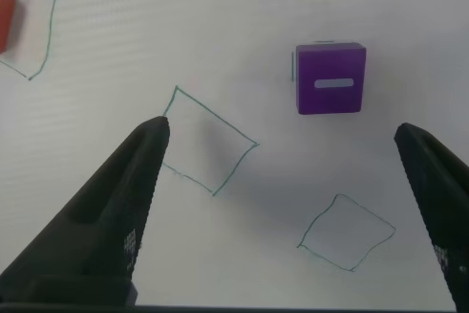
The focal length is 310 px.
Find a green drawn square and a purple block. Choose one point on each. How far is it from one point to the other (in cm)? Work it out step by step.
Green drawn square: pixel (178, 93), depth: about 15.9 cm
Purple block: pixel (330, 63), depth: about 13.6 cm
Offset across the image: about 7.3 cm
Depth offset = 15.9 - 13.6 = 2.3 cm
Distance = sqrt(offset across the image^2 + depth offset^2) = sqrt(7.3^2 + 2.3^2) = 7.7 cm
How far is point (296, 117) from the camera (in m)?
0.164
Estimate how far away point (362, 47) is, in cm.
13.5
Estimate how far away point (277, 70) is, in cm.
15.3
